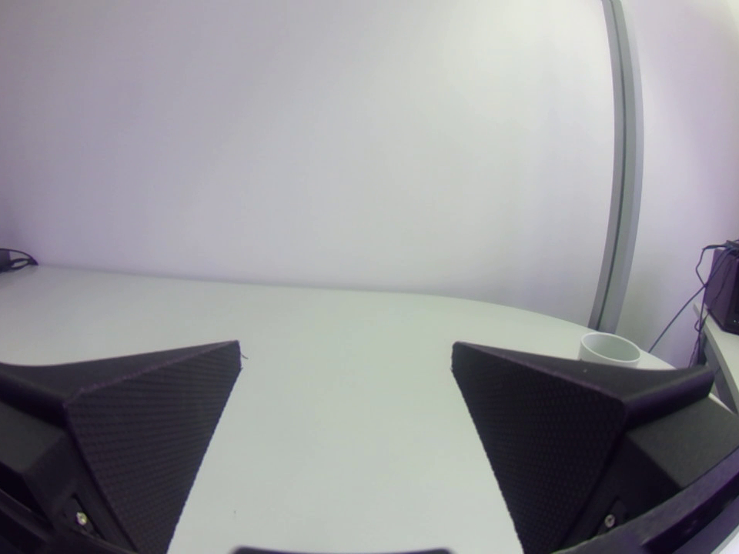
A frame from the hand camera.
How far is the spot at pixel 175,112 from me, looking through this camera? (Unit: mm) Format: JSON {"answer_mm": 682}
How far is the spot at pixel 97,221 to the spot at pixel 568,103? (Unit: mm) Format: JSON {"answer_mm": 1292}
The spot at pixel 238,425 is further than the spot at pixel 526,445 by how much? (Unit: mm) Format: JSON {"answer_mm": 256}
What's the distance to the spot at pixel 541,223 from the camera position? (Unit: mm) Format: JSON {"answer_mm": 805}
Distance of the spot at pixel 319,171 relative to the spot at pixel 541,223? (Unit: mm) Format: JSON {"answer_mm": 556}
